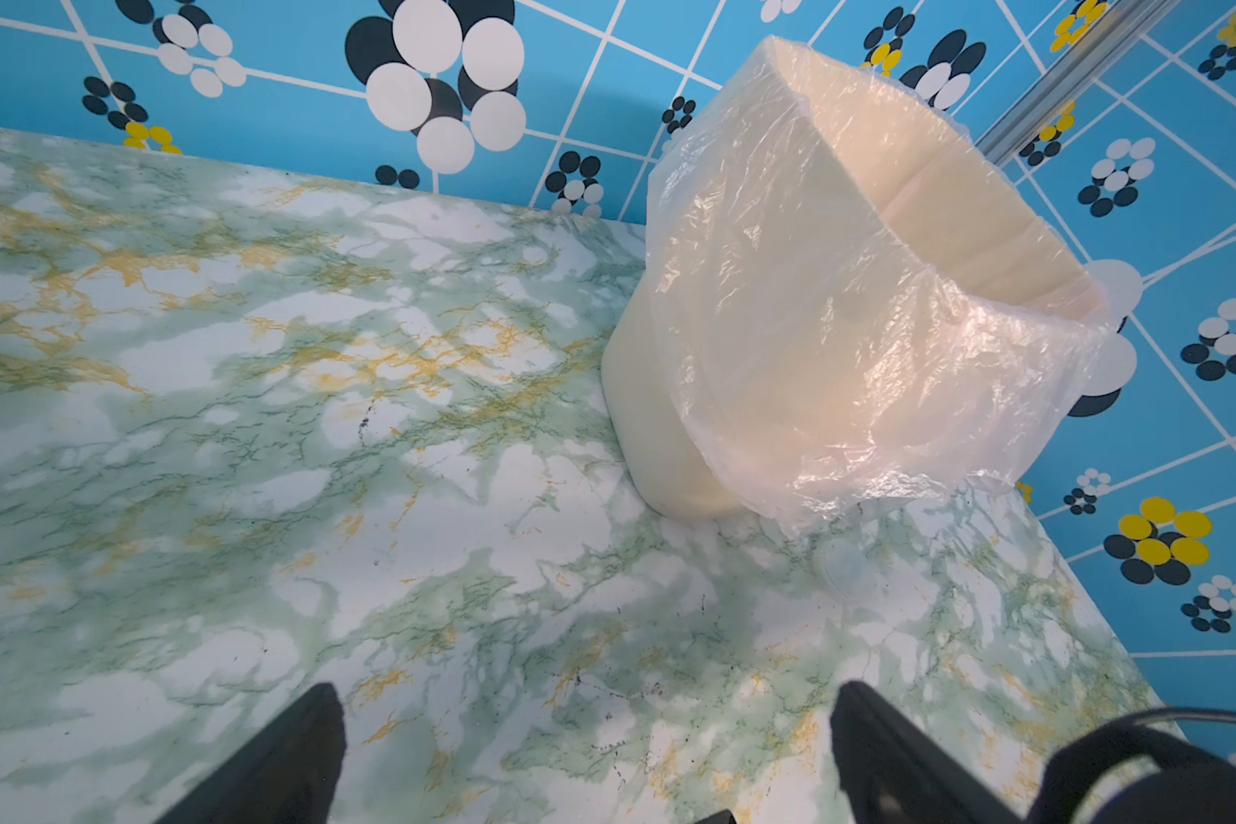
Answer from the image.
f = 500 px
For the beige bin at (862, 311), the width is two hundred fifty-seven millimetres.
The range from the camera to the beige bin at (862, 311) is two hundred twenty millimetres.
